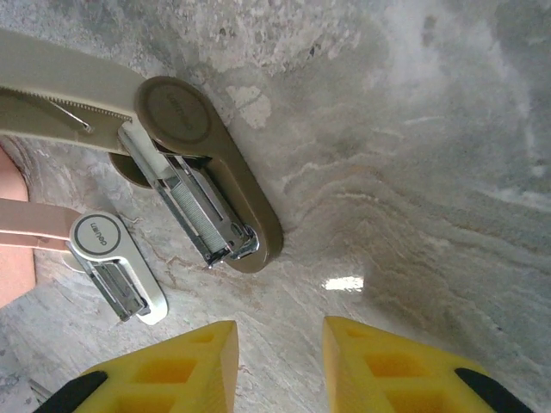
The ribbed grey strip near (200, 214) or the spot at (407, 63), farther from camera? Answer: The ribbed grey strip near (200, 214)
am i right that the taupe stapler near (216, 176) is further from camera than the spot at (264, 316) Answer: No
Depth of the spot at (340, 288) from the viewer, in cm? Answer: Approx. 10.3 centimeters
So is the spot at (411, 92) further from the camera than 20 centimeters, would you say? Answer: No
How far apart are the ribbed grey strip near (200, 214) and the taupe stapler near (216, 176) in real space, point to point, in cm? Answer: Approx. 1.3 centimeters
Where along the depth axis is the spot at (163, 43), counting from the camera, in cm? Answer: Approx. 11.2 centimeters
